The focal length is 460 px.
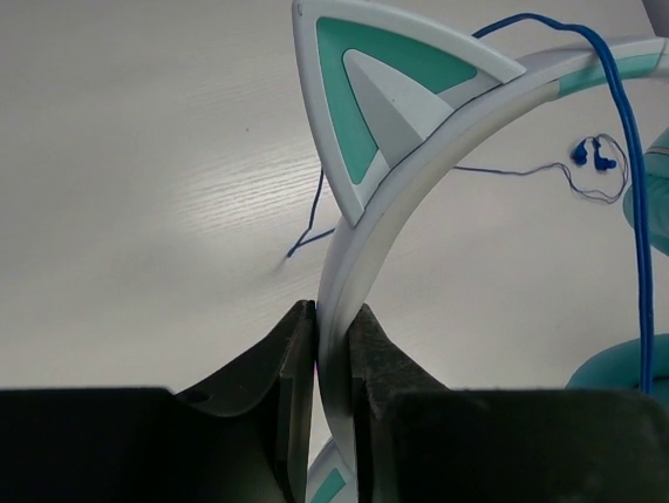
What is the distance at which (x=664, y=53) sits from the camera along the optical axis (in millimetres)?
100

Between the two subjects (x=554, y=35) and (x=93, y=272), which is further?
(x=554, y=35)

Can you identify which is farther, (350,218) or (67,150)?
(67,150)

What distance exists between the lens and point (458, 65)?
4.02 inches

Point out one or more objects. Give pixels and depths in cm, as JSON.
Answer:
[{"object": "teal cat ear", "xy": [370, 101], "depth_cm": 10.5}]

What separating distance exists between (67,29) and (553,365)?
1.951 feet

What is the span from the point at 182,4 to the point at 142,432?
1.644ft

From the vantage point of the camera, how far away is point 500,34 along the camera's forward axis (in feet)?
1.842

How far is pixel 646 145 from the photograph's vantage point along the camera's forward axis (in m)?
0.607

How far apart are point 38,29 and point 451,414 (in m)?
0.502

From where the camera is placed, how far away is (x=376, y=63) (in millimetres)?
102

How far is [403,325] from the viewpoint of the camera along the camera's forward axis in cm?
46.6

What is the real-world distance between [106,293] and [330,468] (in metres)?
0.309

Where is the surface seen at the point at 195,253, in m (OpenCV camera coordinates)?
(-0.125, 0.002, 0.416)

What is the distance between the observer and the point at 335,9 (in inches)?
3.82

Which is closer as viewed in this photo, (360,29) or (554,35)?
(360,29)

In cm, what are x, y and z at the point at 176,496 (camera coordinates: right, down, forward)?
(-1.4, 2.2, 4.2)

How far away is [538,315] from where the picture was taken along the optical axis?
1.694 feet
